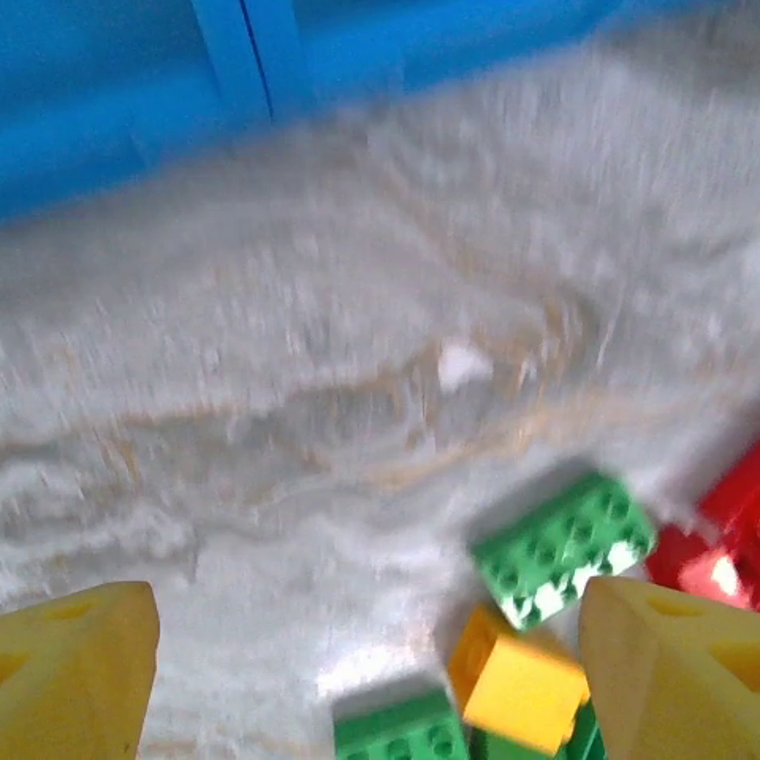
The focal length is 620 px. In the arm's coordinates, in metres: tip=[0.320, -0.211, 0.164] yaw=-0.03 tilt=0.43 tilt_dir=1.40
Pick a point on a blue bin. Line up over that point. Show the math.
Blue bin: pixel (73, 106)
Spot straight below the gripper: (341, 462)
Gap right in the image ≈ -0.077 m
Gap up in the image ≈ 0.112 m
Image right, in the arm's axes = (cos(yaw), sin(yaw)) = (cos(-0.03), sin(-0.03)) = (1.000, -0.030)
Image up, in the arm's axes = (-sin(yaw), cos(yaw)) = (0.030, 1.000)
Move = gap right × image right + gap up × image up = -0.077 × (1.000, -0.030) + 0.112 × (0.030, 1.000) = (-0.074, 0.114) m
Goal = tip + move = (0.320, -0.211) + (-0.074, 0.114) = (0.246, -0.097) m
Length of the move = √((-0.074)² + 0.114²) = 0.136 m
Lined up to begin with (within 0.02 m)? 0.136 ≥ 0.02, so no
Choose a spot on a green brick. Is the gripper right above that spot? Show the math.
Green brick: pixel (591, 531)
Spot straight below the gripper: (341, 462)
Gap right in the image ≈ 0.093 m
Gap up in the image ≈ -0.024 m
Image right, in the arm's axes = (cos(yaw), sin(yaw)) = (cos(-0.03), sin(-0.03)) = (1.000, -0.030)
Image up, in the arm's axes = (-sin(yaw), cos(yaw)) = (0.030, 1.000)
Move = gap right × image right + gap up × image up = 0.093 × (1.000, -0.030) + (-0.024) × (0.030, 1.000) = (0.092, -0.027) m
Goal = tip + move = (0.320, -0.211) + (0.092, -0.027) = (0.412, -0.238) m
Length of the move = √(0.092² + (-0.027)²) = 0.096 m
Lined up (within 0.02 m)? 0.096 ≥ 0.02, so no
